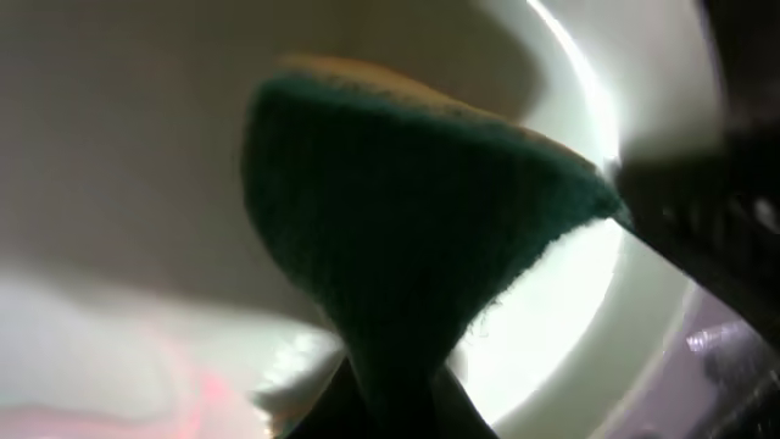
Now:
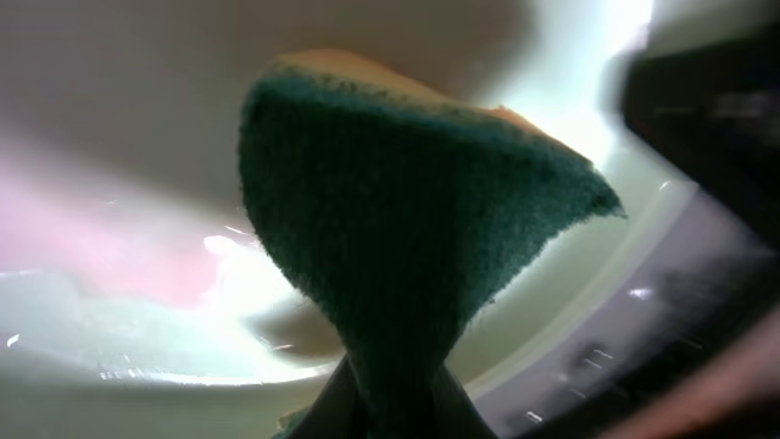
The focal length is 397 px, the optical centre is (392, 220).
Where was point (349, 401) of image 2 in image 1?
on the gripper
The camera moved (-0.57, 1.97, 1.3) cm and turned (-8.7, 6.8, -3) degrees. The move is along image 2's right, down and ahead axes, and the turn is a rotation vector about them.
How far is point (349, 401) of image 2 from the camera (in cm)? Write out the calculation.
Match in image 1: it moves with the camera, so can't triangulate
Depth by eye ≈ 6.4 cm
